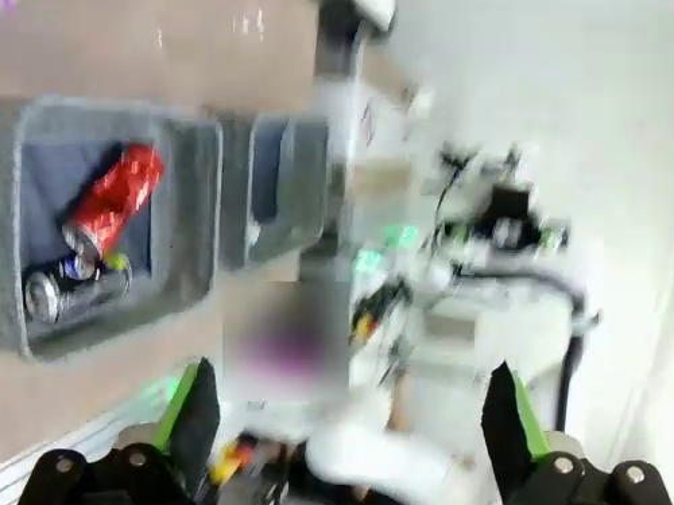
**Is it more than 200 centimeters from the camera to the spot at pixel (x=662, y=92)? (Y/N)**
Y

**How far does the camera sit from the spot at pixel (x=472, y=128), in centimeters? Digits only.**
334.0

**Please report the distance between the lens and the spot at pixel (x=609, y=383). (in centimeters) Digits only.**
332.4

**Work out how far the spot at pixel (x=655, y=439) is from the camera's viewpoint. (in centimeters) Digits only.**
267.4

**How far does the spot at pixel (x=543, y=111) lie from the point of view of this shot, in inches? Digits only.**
122.3

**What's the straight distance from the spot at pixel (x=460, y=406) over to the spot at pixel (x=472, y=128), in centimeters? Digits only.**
203.8

